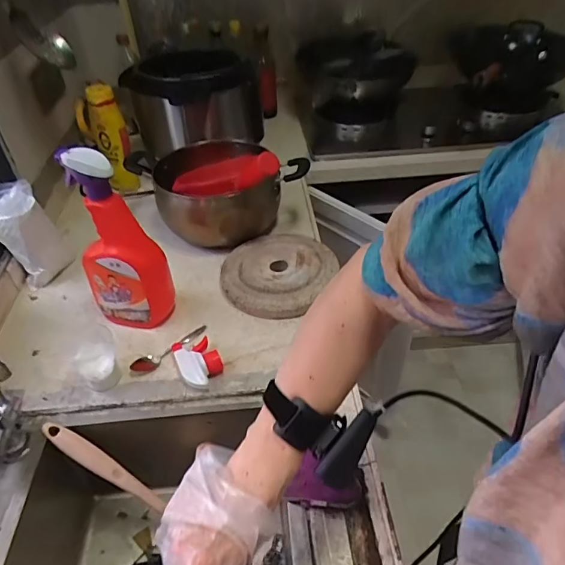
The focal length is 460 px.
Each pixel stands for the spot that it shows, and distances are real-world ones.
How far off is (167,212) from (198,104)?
10.99 inches

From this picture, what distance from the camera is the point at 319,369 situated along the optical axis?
0.377 metres

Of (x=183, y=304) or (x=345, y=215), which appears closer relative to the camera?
(x=183, y=304)

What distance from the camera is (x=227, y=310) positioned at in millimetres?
794

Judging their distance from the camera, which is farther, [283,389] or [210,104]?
[210,104]

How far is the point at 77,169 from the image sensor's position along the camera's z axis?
1.994ft

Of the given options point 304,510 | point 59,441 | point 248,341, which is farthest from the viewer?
point 248,341

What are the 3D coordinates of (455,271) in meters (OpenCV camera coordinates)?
(0.108, -0.007, 0.289)

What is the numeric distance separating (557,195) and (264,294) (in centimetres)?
57.3

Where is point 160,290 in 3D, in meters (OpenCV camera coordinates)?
(-0.191, 0.013, 0.721)

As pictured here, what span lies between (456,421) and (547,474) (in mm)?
1345

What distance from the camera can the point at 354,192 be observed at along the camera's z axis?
1302 millimetres

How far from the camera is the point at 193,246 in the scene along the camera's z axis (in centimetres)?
93.4

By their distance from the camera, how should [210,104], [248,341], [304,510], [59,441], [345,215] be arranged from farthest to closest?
[345,215]
[210,104]
[248,341]
[59,441]
[304,510]

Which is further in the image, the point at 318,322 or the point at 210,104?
the point at 210,104

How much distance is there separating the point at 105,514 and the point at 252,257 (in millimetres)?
478

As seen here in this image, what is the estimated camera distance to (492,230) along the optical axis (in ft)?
0.894

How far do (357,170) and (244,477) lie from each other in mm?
1009

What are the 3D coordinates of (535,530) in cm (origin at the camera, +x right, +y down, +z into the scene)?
(13.4, 13.1, 24.4)

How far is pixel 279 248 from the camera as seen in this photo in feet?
2.858

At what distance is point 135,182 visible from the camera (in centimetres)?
112.1

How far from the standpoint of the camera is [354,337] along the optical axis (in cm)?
37.6

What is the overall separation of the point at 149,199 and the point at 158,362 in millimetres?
466
